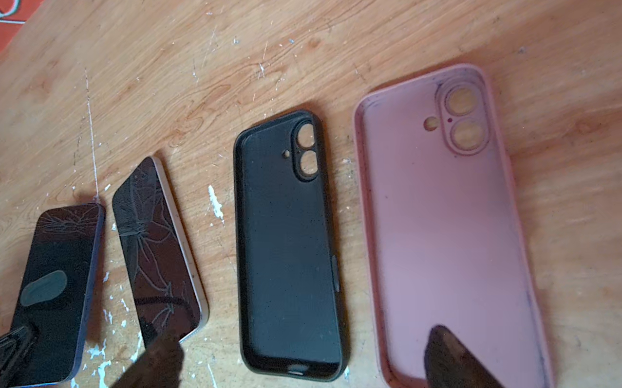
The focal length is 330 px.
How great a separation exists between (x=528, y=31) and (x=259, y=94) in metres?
0.172

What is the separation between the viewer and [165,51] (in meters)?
0.311

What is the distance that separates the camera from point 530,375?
150 mm

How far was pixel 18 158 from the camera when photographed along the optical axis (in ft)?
1.527

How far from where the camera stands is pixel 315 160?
214 millimetres

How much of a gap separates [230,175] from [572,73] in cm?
21.4

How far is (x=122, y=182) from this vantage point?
32.5cm

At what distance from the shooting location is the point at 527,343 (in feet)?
0.497

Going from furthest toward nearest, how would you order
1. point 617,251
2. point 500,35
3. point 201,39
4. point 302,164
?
point 201,39 → point 302,164 → point 500,35 → point 617,251

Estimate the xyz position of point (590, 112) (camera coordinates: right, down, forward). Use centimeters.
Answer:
(12.4, -3.4, 14.4)

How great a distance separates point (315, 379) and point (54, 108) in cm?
46.4

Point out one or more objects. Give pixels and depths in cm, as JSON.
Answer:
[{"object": "phone", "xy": [65, 248], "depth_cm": 33.6}, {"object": "pink case", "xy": [450, 228], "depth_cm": 17.0}]

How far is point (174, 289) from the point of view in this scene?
0.258 m

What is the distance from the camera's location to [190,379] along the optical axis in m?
0.253

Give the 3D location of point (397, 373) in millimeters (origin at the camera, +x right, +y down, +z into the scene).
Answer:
(44, 85, 178)

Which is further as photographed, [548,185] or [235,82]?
[235,82]

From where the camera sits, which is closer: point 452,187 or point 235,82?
point 452,187

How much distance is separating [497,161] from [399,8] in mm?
104
